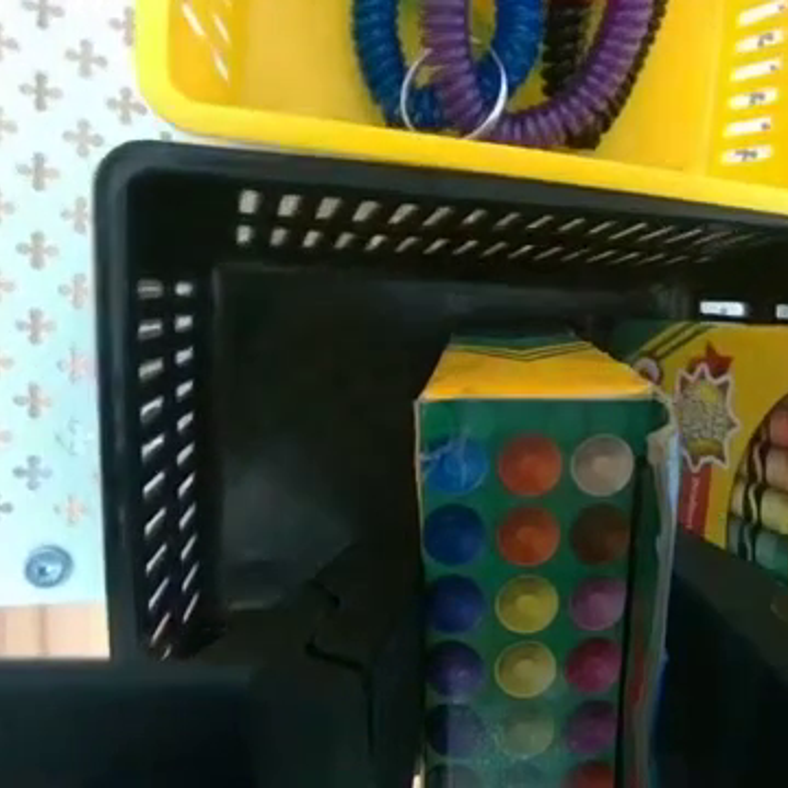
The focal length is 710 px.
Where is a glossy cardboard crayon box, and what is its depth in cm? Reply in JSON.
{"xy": [543, 423], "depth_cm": 7.4}
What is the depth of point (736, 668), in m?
0.065
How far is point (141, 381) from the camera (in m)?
0.115
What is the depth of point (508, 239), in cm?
14.8
